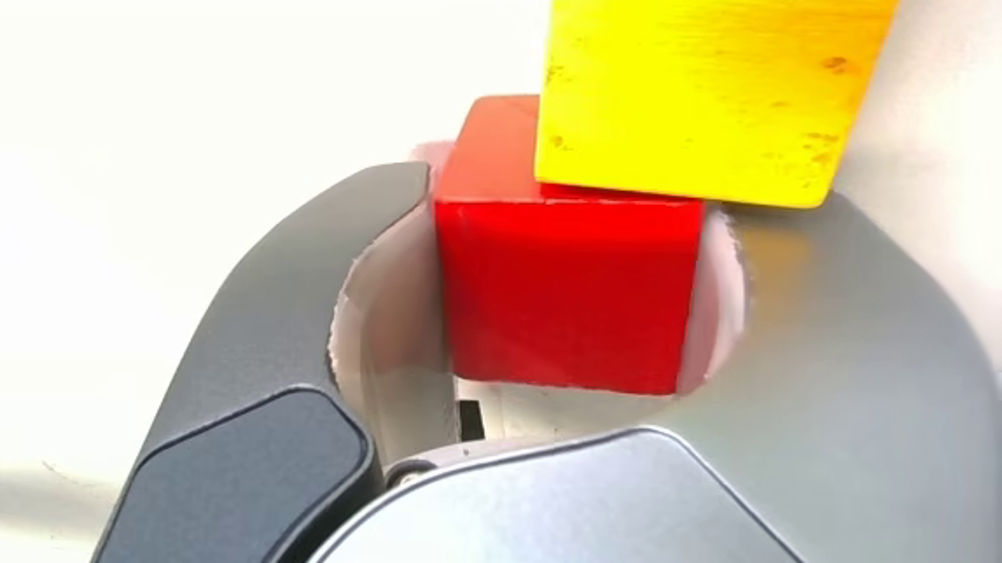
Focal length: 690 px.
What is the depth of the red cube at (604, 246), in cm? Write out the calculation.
Real size: about 3.7 cm
Endpoints: (437, 232), (697, 254)
Size in pixels = sqrt((697 - 437)^2 + (254 - 232)^2) = 261 px
Distance = focal length * real size / size in pixels = 690 * 3.7 / 261 = 9.8 cm
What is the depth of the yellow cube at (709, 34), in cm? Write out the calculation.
Real size: about 3.9 cm
Endpoints: (553, 19), (878, 52)
Size in pixels = sqrt((878 - 553)^2 + (52 - 19)^2) = 327 px
Distance = focal length * real size / size in pixels = 690 * 3.9 / 327 = 8.2 cm
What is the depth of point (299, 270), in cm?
9.0
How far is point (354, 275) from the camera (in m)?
0.088
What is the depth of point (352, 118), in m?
0.148
